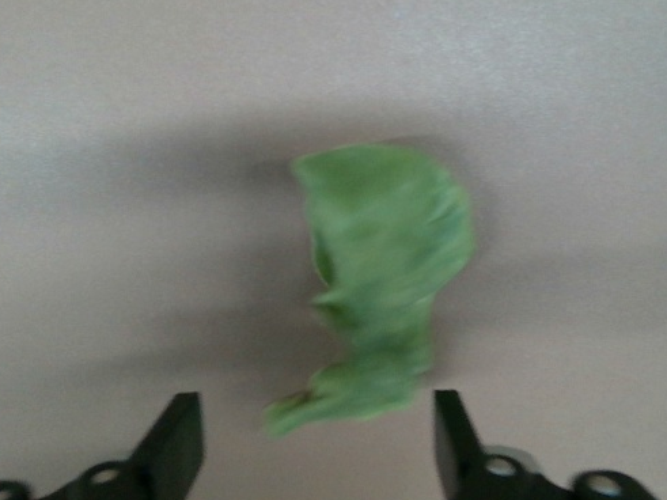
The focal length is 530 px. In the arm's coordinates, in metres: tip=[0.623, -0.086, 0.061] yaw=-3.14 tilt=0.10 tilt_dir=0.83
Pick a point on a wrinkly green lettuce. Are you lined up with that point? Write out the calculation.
Wrinkly green lettuce: at (386, 211)
Going straight down, the gripper lands at: (335, 328)
Error right in the image ≈ 0.021 m
Error up in the image ≈ 0.056 m
Image right, in the arm's axes = (cos(yaw), sin(yaw)) = (cos(-3.14), sin(-3.14)) = (-1.000, -0.002)
Image up, in the arm's axes = (-sin(yaw), cos(yaw)) = (0.002, -1.000)
Move = error right × image right + error up × image up = 0.021 × (-1.000, -0.002) + 0.056 × (0.002, -1.000) = (-0.021, -0.056) m
Target = tip + move = (0.623, -0.086) + (-0.021, -0.056) = (0.602, -0.142) m
Distance to move = √((-0.021)² + (-0.056)²) = 0.060 m
Lined up (within 0.02 m)? 0.060 ≥ 0.02, so no
